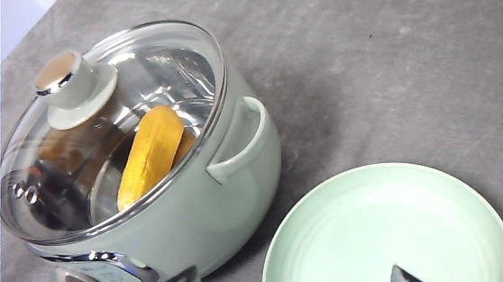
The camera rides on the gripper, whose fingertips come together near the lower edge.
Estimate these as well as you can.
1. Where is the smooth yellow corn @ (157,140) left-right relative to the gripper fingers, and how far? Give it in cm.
Roughly 14.1cm to the left for the smooth yellow corn @ (157,140).
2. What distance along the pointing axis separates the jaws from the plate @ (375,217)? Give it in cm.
22.3cm.
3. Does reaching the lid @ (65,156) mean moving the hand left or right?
Left, I think.
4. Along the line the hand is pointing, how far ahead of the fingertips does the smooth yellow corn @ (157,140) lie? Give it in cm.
Approximately 29.6cm.
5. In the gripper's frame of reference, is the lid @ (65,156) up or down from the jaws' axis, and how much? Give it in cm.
The up/down offset of the lid @ (65,156) from the tool axis, in gripper coordinates, is 4.5cm down.
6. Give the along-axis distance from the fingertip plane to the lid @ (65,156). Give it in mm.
The lid @ (65,156): 310mm.
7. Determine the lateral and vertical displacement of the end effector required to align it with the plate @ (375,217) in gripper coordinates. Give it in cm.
Aligning the claw with the plate @ (375,217) in the gripper frame takes 7.3cm to the right and 7.8cm down.
